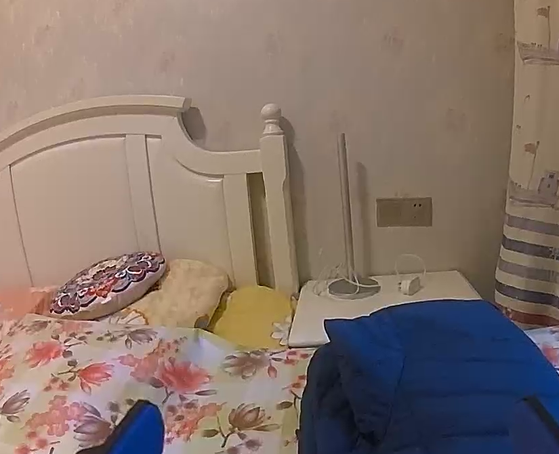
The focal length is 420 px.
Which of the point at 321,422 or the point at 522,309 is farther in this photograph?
the point at 522,309

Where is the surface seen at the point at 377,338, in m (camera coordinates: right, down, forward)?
(0.096, 0.110, 0.397)

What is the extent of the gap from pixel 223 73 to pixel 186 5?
0.289 meters

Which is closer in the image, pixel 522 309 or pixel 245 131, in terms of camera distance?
pixel 522 309

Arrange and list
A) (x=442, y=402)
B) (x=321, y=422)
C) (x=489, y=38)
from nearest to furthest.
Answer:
(x=442, y=402)
(x=321, y=422)
(x=489, y=38)

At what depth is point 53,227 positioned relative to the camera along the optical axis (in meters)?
1.413

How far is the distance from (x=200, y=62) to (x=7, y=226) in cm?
99.6

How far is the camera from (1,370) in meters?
0.523

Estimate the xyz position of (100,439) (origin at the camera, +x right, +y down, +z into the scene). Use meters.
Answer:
(-0.218, 0.235, 0.411)

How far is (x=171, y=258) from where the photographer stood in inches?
53.99

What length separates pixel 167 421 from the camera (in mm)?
482

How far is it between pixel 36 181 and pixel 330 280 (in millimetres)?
1140

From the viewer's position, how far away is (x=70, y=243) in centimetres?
141.8

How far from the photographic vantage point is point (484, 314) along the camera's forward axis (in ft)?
1.470

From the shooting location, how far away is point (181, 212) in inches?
52.48

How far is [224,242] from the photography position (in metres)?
1.334

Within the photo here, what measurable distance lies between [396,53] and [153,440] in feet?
4.233

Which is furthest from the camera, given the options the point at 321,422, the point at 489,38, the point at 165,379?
the point at 489,38

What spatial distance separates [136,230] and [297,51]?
2.541 feet

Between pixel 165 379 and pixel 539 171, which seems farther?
pixel 539 171

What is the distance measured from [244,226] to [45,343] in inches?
31.19

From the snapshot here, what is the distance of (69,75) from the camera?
1.340m

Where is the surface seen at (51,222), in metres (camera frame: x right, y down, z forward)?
(-0.858, -0.043, 1.411)
